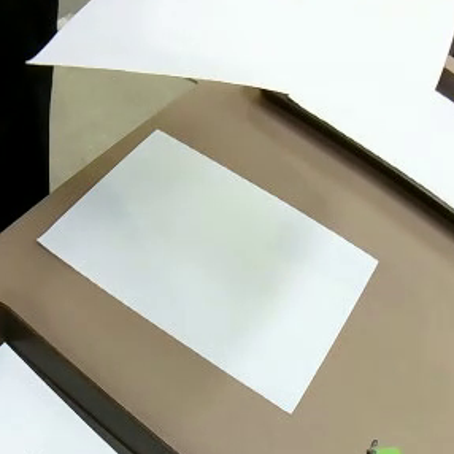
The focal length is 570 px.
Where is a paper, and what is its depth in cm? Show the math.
Location: (192, 245)
Opposite edges: (99, 183), (334, 337)
Span in pixels = √((334 − 99)² + (337 − 183)²) = 281 px
Physical span ≈ 29.3 cm
Distance from the camera = focal length × physical span ÷ span in pixels = 570 × 29.3 ÷ 281 = 59.4 cm
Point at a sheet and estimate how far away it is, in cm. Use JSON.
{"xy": [188, 13], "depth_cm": 40.6}
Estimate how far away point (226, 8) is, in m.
0.402
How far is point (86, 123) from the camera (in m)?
1.905
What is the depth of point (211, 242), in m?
0.586
